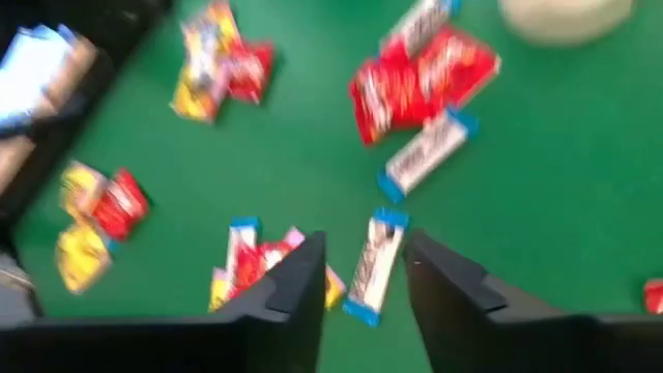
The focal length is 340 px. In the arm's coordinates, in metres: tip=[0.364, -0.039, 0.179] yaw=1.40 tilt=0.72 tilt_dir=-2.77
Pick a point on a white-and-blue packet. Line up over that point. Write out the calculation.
White-and-blue packet: at (371, 267)
Where the gripper would land: (446, 260)
Error right in the picture ≈ -0.064 m
Error up in the picture ≈ -0.007 m
Picture right, in the arm's axes = (cos(yaw), sin(yaw)) = (cos(1.40), sin(1.40)) = (0.170, 0.985)
Picture up, in the arm's axes = (-sin(yaw), cos(yaw)) = (-0.985, 0.170)
Move = error right * picture right + error up * picture up = -0.064 * (0.170, 0.985) + (-0.007) * (-0.985, 0.170) = (-0.004, -0.064) m
Goal = tip + move = (0.364, -0.039) + (-0.004, -0.064) = (0.360, -0.103) m
Length of the move = sqrt((-0.004)^2 + (-0.064)^2) = 0.064 m
Lined up before the move (within 0.02 m)? 0.064 >= 0.02, so no
